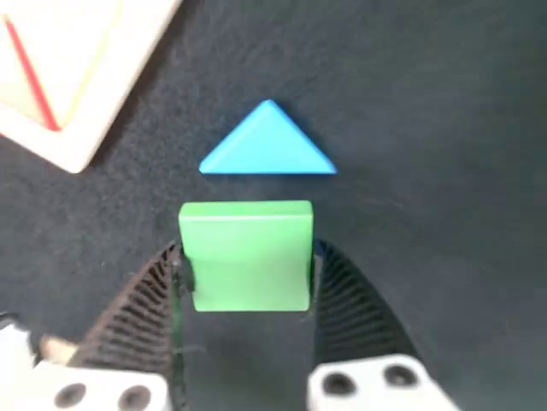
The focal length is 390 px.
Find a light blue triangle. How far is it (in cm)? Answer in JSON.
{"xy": [267, 142], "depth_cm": 14.1}
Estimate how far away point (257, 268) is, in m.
0.124
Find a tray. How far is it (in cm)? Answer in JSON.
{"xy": [72, 145], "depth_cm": 14.1}
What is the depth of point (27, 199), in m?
0.156
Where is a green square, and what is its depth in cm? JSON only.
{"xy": [248, 256], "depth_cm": 12.2}
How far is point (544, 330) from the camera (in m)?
0.196
